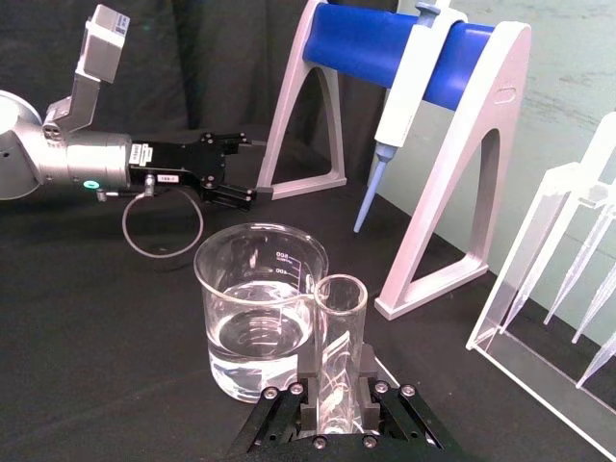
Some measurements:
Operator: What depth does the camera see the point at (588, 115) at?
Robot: The point at (588, 115) sits 597 millimeters from the camera.
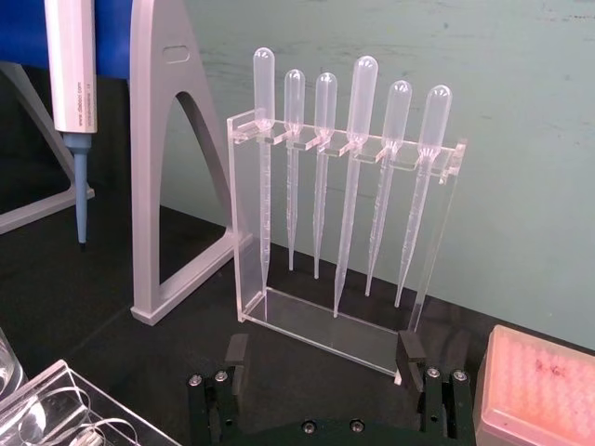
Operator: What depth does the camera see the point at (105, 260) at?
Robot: The point at (105, 260) sits 423 millimeters from the camera.
